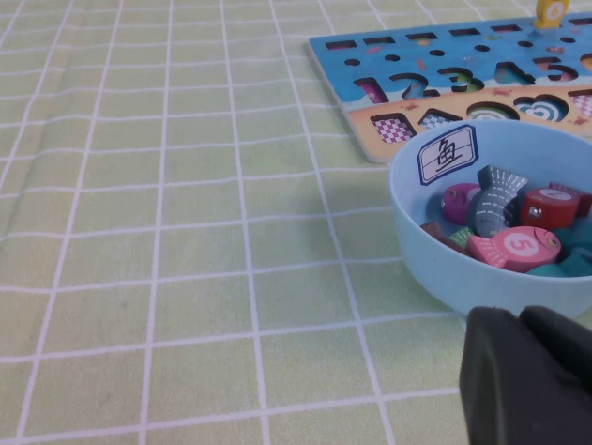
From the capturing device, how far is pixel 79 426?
22.9cm

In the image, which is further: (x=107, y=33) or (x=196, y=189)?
(x=107, y=33)

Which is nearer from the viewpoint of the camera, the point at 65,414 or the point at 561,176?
the point at 65,414

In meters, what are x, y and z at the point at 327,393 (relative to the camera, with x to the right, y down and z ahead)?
(0.013, 0.072, 0.238)

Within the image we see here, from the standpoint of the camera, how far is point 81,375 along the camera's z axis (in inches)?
9.71

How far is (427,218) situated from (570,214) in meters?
0.072

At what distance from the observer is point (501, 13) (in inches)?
21.25

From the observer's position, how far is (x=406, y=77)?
0.442 metres

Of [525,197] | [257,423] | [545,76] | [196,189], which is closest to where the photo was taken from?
[257,423]

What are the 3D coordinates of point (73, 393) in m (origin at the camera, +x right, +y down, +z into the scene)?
(-0.093, 0.072, 0.240)

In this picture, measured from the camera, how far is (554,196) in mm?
283

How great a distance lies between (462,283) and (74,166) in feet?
0.815

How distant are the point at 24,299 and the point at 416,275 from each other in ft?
0.621

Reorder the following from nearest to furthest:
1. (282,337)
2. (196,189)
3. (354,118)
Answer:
(282,337)
(196,189)
(354,118)

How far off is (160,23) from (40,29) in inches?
4.21

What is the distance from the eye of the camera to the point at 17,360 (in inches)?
9.96

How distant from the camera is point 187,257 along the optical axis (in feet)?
0.983

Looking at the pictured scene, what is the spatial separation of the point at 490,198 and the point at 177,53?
0.306 m

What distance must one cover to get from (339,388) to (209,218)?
0.423ft

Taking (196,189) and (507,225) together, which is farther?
(196,189)

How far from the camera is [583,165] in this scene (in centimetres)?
29.6

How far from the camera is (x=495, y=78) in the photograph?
1.447ft

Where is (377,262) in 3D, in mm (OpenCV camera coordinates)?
(42, 21, 295)
